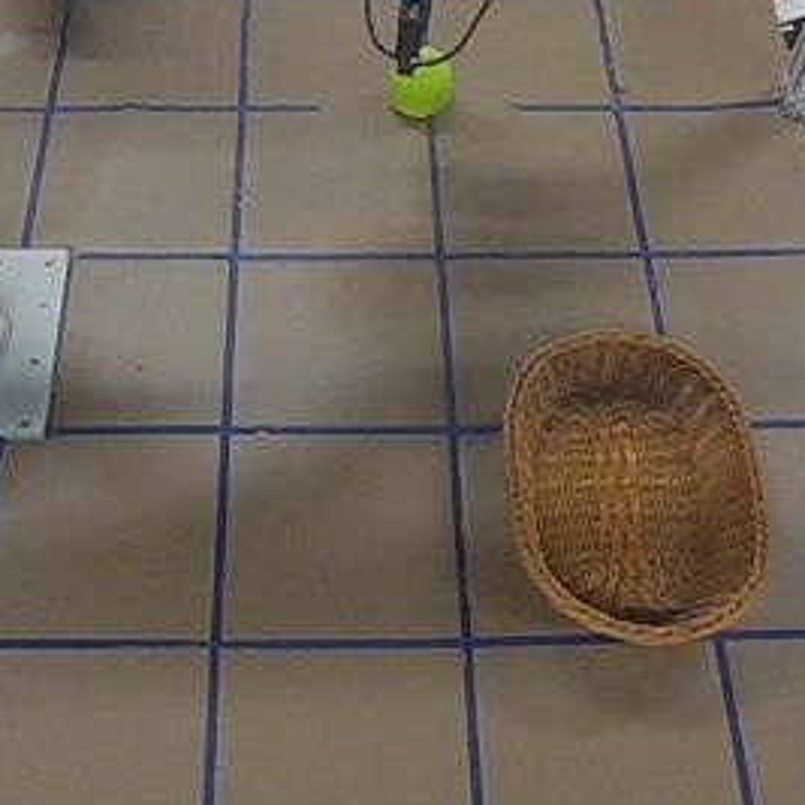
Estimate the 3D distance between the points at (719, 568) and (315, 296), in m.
0.53
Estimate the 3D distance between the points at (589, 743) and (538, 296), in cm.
51.8
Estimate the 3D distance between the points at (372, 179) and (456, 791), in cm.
74.5
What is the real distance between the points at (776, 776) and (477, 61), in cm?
96.1
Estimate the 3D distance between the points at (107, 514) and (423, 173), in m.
0.58
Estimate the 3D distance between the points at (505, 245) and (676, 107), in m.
0.33
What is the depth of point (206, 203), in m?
1.34
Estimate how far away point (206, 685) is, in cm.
104.1
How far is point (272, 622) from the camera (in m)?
1.07
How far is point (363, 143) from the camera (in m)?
1.39
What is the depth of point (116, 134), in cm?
139.5
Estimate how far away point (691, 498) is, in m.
1.12
